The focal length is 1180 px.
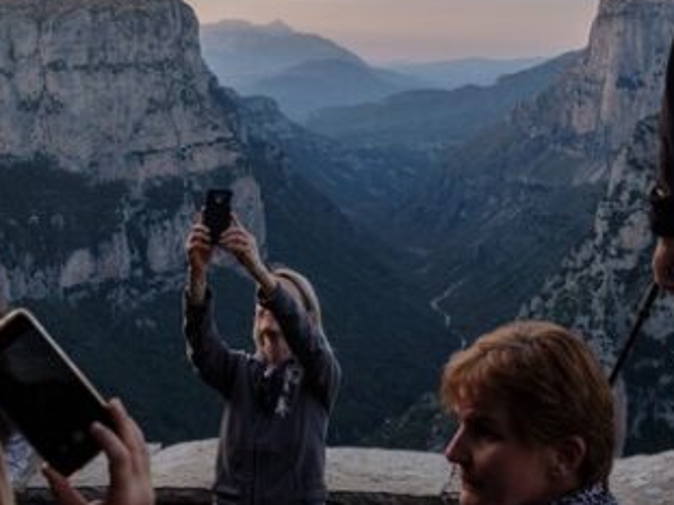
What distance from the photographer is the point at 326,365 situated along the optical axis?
17.0 feet

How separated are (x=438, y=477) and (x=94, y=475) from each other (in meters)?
1.90

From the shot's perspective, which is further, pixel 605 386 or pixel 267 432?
pixel 267 432

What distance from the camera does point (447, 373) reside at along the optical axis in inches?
100

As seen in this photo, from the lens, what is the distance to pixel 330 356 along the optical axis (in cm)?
519

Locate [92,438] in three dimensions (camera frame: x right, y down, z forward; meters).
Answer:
(-0.44, 0.33, 2.08)

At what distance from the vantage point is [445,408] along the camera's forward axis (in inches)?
103

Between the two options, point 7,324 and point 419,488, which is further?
point 419,488

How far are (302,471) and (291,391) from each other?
35 centimetres

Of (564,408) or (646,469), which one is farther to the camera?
(646,469)

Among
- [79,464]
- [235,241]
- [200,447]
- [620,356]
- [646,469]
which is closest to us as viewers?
[79,464]

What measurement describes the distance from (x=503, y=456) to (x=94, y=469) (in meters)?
4.61

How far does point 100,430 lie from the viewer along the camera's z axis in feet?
6.65

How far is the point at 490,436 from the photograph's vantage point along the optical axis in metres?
2.40

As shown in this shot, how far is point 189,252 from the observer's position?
517 centimetres

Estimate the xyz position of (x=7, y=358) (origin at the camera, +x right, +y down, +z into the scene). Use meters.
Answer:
(-0.61, 0.20, 2.16)

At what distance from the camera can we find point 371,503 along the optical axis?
6236mm

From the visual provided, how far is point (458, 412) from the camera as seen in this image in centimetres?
250

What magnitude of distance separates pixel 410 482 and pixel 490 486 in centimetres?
403

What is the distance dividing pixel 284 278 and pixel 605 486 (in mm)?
3016

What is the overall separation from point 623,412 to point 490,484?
530 millimetres

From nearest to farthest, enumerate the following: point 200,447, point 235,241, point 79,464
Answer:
1. point 79,464
2. point 235,241
3. point 200,447

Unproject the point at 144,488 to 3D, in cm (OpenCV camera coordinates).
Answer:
(-32, 40, 196)
